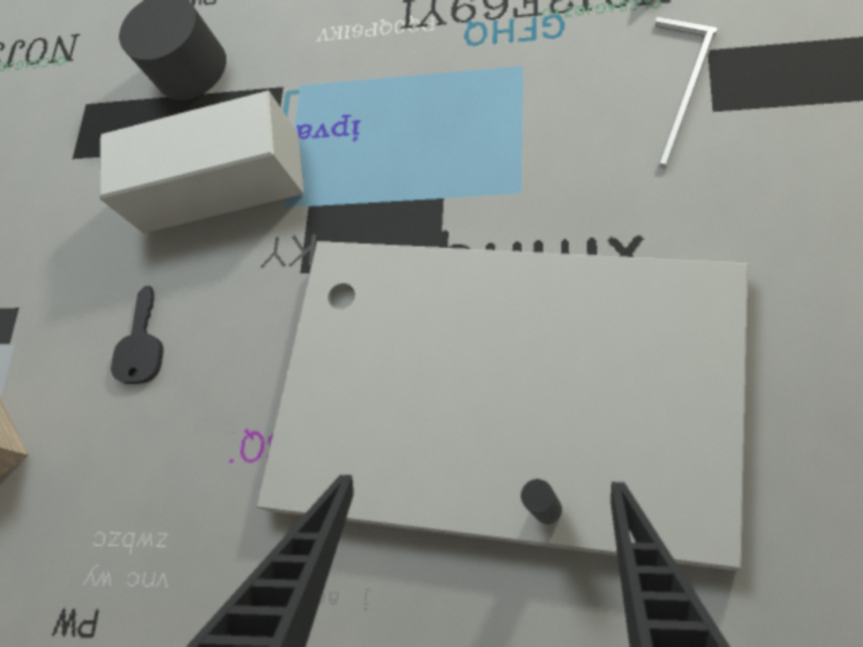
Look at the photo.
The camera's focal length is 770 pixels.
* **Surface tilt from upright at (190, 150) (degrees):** 90
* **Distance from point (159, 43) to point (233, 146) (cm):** 7.2
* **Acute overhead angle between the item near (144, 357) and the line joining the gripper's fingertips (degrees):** 87
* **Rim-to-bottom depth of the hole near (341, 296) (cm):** 0.5
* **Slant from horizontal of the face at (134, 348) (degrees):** 0
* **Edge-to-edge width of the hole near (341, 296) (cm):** 1.1
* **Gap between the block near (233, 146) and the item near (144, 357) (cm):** 2.6
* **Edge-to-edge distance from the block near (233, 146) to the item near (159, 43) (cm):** 3.4
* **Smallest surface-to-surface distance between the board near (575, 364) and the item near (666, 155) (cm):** 4.3
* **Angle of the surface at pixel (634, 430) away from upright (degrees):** 90
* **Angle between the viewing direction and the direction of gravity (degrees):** 25
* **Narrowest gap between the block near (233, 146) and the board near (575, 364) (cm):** 3.0
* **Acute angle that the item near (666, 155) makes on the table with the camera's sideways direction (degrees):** 67
